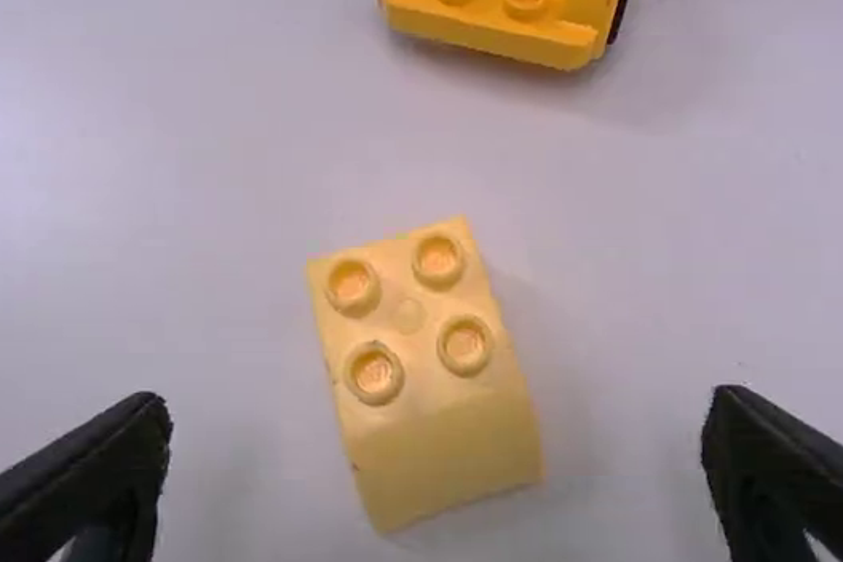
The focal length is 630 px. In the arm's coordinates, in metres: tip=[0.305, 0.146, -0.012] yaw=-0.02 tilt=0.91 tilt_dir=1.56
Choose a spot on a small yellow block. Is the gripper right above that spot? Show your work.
Small yellow block: at (428, 387)
Going straight down, the gripper lands at: (442, 431)
Error right in the picture ≈ -0.003 m
Error up in the picture ≈ 0.007 m
Picture right, in the arm's axes = (cos(yaw), sin(yaw)) = (cos(-0.02), sin(-0.02)) = (1.000, -0.020)
Picture up, in the arm's axes = (-sin(yaw), cos(yaw)) = (0.020, 1.000)
Move = error right * picture right + error up * picture up = -0.003 * (1.000, -0.020) + 0.007 * (0.020, 1.000) = (-0.003, 0.007) m
New position = tip + move = (0.305, 0.146) + (-0.003, 0.007) = (0.302, 0.153) m
Distance to move = sqrt((-0.003)^2 + 0.007^2) = 0.008 m
Lined up (within 0.02 m)? 0.008 < 0.02, so yes
